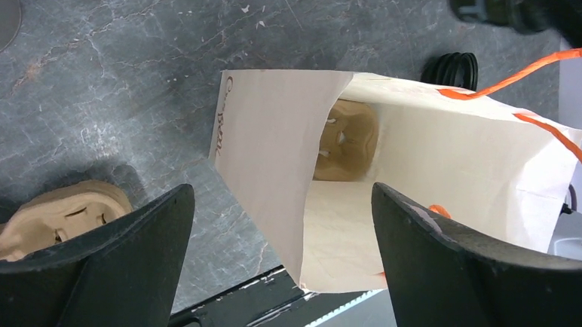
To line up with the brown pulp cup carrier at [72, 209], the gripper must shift left.
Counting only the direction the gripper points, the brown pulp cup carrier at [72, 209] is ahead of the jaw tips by 65 mm.
